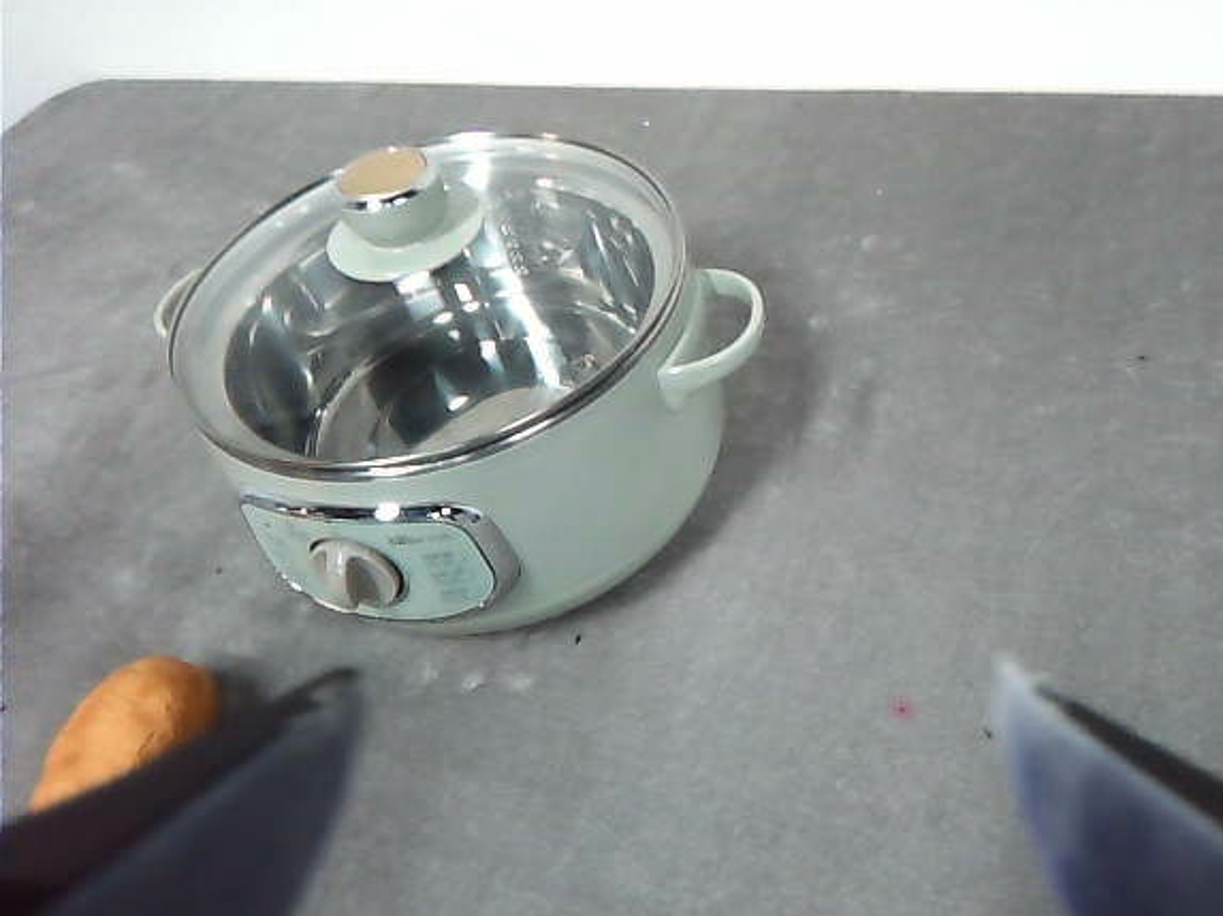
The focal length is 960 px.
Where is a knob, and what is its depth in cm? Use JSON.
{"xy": [357, 577], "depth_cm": 40.3}
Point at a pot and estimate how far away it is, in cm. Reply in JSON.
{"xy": [453, 364], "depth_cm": 55.9}
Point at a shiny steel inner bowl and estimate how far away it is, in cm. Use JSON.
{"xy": [348, 370], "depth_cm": 53.1}
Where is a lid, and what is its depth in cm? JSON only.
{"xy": [453, 289], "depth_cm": 53.0}
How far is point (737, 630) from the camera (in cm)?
46.2
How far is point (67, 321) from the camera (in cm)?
70.4
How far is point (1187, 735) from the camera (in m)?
0.399
